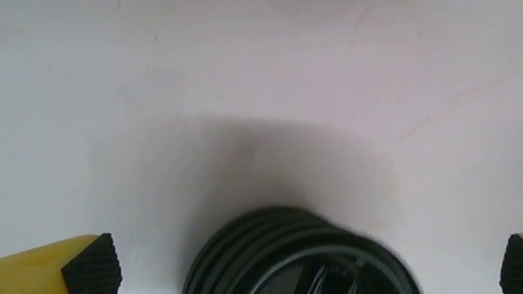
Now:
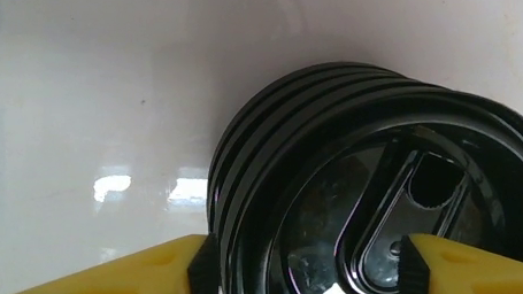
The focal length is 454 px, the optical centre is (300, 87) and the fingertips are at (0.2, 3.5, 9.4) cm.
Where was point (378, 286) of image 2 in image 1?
out of view
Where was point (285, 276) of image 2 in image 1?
out of view
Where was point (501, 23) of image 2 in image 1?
[385, 170]
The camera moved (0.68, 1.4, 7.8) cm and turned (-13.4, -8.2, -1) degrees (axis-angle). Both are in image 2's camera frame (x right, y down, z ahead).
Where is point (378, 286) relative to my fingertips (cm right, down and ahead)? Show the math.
In image 1: out of view, so can't triangulate
Estimated depth: about 11.9 cm
Right of the camera = (x - centre x) * depth / focal length = (378 - 300) * 11.9 / 454 = 2.0 cm
Down from the camera = (y - centre y) * depth / focal length = (286 - 87) * 11.9 / 454 = 5.2 cm
From the fingertips = (right, down, depth) - fingertips = (2.0, 5.2, 11.9) - (0.2, 3.5, 9.4) = (1.8, 1.7, 2.5) cm
Would closing now pinch that exact spot? no
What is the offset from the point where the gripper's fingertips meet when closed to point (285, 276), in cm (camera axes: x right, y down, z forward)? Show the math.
In image 1: out of view, so can't triangulate
Estimated depth: about 11.1 cm
Right of the camera = (x - centre x) * depth / focal length = (285 - 300) * 11.1 / 454 = -0.4 cm
Down from the camera = (y - centre y) * depth / focal length = (276 - 87) * 11.1 / 454 = 4.6 cm
From the fingertips = (right, down, depth) - fingertips = (-0.4, 4.6, 11.1) - (0.2, 3.5, 9.4) = (-0.6, 1.1, 1.7) cm
Would closing now pinch that exact spot? maybe
